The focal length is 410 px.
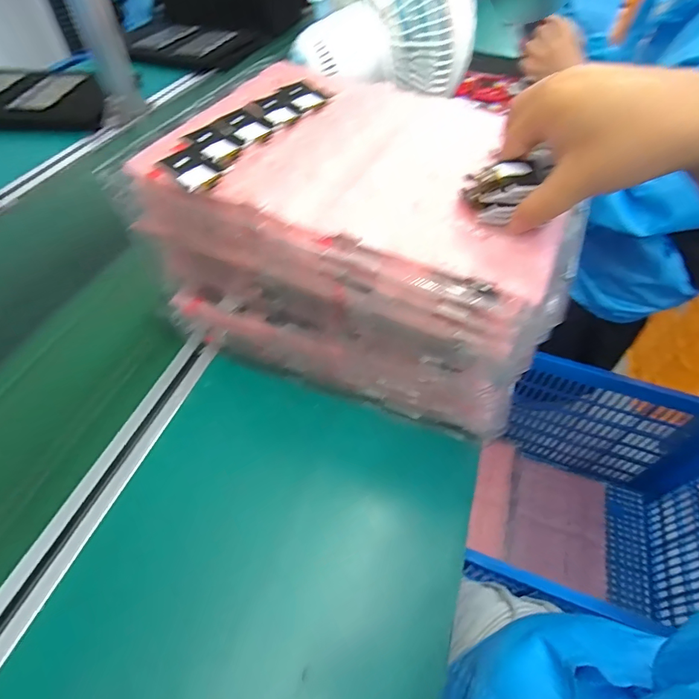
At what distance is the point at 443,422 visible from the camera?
392 millimetres

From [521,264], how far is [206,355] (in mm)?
333

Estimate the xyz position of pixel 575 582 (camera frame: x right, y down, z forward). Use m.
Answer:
(0.546, 0.562, 1.001)

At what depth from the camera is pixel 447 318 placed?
27.2 cm

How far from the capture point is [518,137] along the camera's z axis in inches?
10.18

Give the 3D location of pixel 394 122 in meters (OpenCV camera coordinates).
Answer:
(0.040, -0.200, 0.365)

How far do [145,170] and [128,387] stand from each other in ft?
0.801

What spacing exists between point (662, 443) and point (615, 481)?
0.680 ft

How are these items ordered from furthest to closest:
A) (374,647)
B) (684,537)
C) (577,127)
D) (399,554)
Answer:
(684,537), (399,554), (374,647), (577,127)

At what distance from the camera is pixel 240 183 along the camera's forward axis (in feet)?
0.998

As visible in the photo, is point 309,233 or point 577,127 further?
point 309,233

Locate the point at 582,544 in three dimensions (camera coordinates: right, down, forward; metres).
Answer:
(0.604, 0.506, 1.072)

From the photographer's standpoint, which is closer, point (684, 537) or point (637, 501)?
point (684, 537)

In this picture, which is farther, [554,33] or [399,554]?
[554,33]

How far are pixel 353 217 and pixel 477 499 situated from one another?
92.1cm

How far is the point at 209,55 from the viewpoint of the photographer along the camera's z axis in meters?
1.026

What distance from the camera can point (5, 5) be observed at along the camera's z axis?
150.2 cm

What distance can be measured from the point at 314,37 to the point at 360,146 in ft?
0.643

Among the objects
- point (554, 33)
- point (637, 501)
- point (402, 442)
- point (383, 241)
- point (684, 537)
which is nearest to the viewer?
point (383, 241)

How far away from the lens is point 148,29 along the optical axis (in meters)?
1.608

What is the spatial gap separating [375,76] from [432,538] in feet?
1.579

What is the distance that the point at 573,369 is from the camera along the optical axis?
35.98 inches

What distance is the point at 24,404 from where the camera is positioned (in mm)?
437
